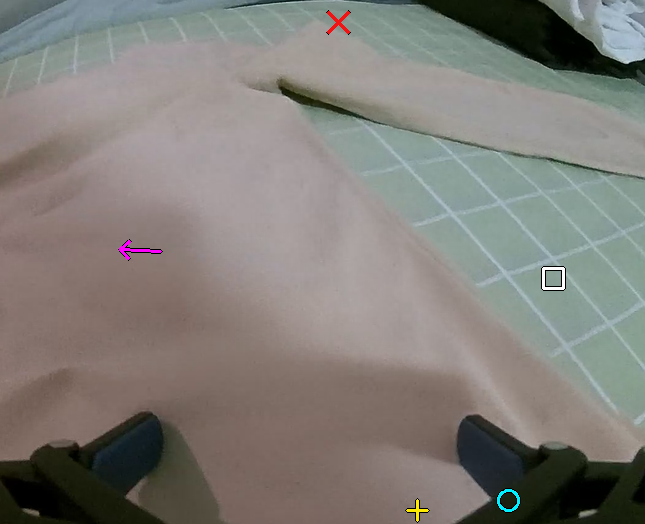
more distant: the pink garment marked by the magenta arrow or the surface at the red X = surface at the red X
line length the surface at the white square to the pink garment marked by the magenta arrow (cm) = 20.8
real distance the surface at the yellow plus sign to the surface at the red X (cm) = 50.6
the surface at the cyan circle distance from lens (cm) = 6.3
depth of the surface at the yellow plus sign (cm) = 12.4
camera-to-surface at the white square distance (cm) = 20.9
